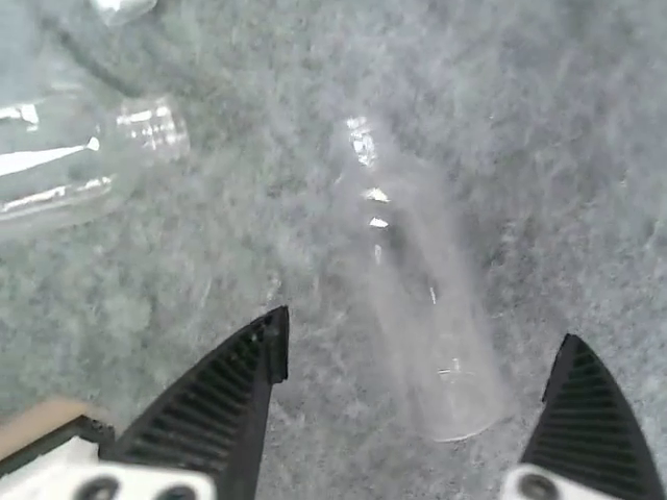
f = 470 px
* **distance camera to the table at (585, 125):** 18.5 cm
* **the spot at (32, 404) depth estimate:** 18.0 cm
* **the spot at (47, 138) compared to the spot at (415, 307), nearer:** the spot at (47, 138)
* **depth at the spot at (102, 472):** 7.4 cm
* **lens-to-spot at (548, 24) distance:** 17.5 cm
